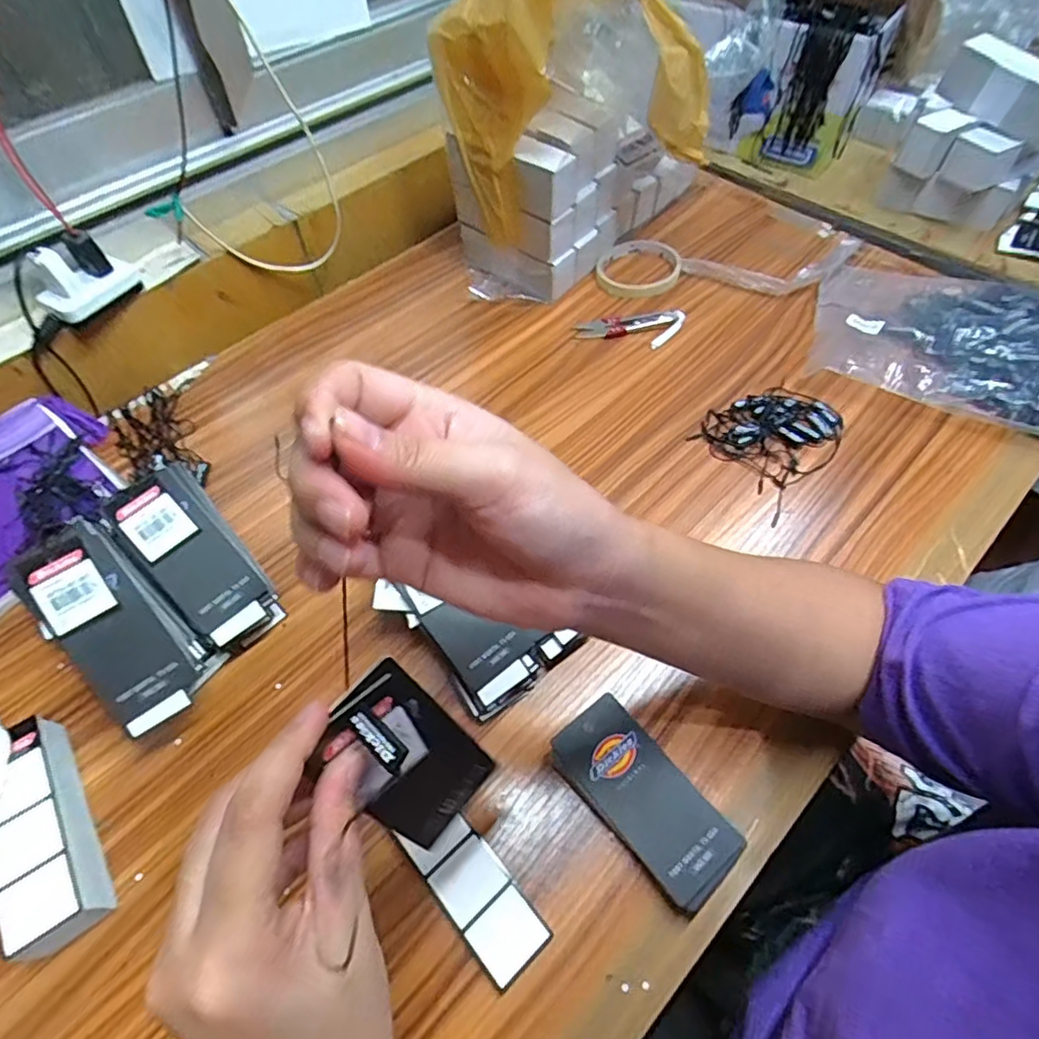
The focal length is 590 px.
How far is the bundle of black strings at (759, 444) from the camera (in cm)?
49.7
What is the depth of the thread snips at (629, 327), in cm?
56.8
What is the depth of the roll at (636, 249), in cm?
61.1
